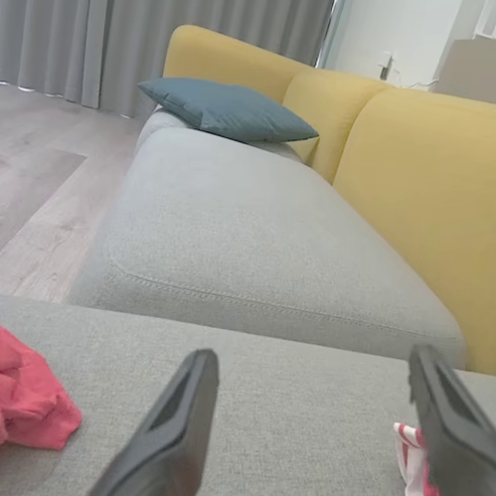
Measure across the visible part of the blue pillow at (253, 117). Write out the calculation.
Actual size: about 66.2 cm
Opposite edges: (139, 86), (318, 135)
Size in the image = sqrt((318 - 139)^2 + (135 - 86)^2) = 186 px
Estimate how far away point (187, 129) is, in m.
1.492
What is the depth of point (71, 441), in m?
0.264
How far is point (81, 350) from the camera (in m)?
0.345
